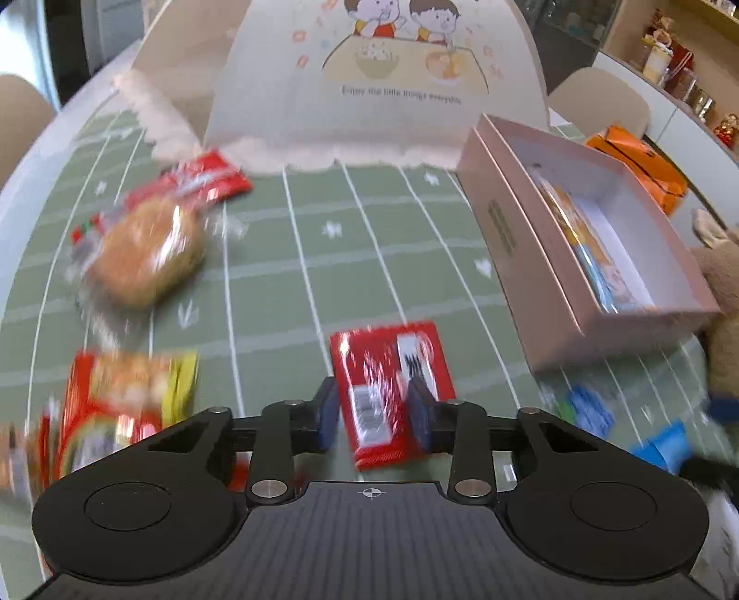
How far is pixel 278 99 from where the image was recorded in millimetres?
250

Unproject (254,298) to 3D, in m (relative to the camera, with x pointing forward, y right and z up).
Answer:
(0.192, -0.067, 0.004)

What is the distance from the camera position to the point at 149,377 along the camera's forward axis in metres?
0.14

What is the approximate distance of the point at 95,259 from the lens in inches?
5.79

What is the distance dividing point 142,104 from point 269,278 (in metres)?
0.35

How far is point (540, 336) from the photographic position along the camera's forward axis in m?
0.19

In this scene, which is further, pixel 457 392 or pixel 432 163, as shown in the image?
pixel 432 163

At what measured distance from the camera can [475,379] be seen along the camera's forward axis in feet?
0.61

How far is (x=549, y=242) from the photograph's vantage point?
0.591ft

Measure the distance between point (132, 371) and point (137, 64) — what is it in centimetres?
55.6

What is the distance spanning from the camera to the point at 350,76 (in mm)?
256

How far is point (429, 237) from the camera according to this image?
242 millimetres

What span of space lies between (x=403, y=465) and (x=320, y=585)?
0.12 metres

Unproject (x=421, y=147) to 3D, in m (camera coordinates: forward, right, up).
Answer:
(0.297, 0.048, 0.147)

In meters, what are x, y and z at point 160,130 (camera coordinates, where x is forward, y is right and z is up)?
(0.269, -0.211, 0.176)

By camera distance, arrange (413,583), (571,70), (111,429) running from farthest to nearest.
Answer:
(571,70) > (111,429) > (413,583)

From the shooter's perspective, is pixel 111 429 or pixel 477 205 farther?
pixel 477 205

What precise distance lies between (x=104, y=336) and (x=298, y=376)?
122mm

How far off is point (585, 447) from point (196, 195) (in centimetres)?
26.0

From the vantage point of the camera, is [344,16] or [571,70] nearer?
[344,16]

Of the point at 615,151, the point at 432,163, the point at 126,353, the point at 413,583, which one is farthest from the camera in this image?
the point at 615,151

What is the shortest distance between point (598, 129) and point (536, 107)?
3.096 feet

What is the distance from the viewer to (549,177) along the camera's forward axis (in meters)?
0.28
